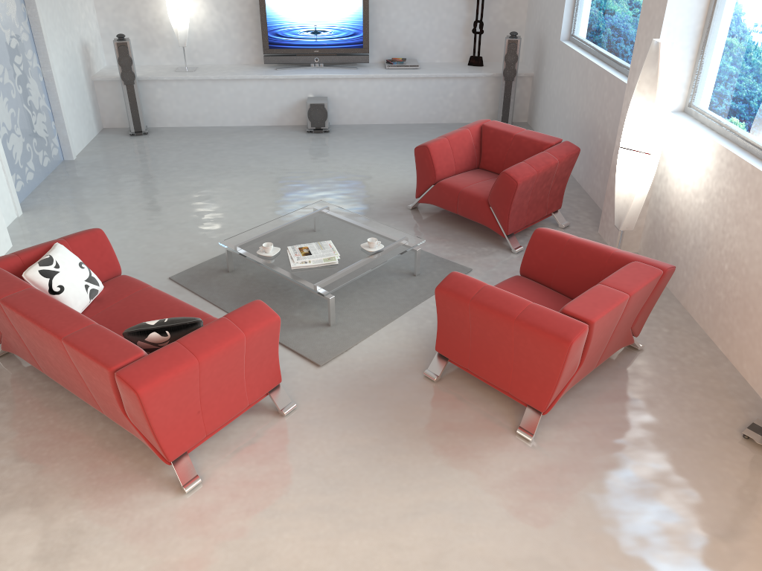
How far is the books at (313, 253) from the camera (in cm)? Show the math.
Edges: (288, 258), (338, 251)
True size ~ 36.9 cm
Size in the image = sqrt((338 - 288)**2 + (258 - 251)**2) = 50 px
Focal length ~ 660 px
Distance = focal length * true size / size in the image = 660 * 36.9 / 50 = 487.1 cm
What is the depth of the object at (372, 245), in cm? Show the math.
Edges: (363, 249), (377, 238)
True size ~ 13.2 cm
Size in the image = sqrt((377 - 363)**2 + (249 - 238)**2) = 18 px
Distance = focal length * true size / size in the image = 660 * 13.2 / 18 = 484.0 cm
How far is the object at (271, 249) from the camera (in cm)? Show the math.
Edges: (260, 246), (275, 255)
True size ~ 13.7 cm
Size in the image = sqrt((275 - 260)**2 + (255 - 246)**2) = 17 px
Distance = focal length * true size / size in the image = 660 * 13.7 / 17 = 531.9 cm
